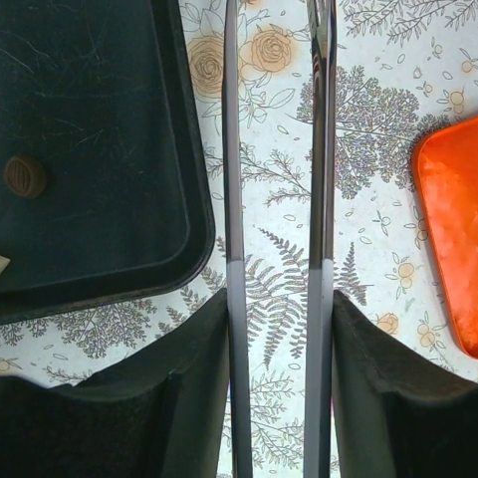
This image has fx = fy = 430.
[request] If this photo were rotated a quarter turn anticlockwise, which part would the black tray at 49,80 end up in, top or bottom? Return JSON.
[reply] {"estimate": "bottom"}
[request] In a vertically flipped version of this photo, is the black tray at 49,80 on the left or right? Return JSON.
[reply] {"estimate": "left"}
